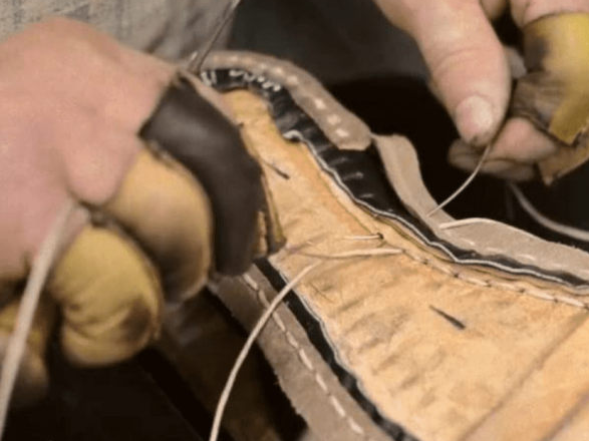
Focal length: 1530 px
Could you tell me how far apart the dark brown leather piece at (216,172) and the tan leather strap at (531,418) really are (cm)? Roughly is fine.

14 cm

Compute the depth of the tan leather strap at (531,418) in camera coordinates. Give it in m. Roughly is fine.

0.53 m

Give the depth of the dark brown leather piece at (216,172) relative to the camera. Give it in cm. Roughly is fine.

48 cm

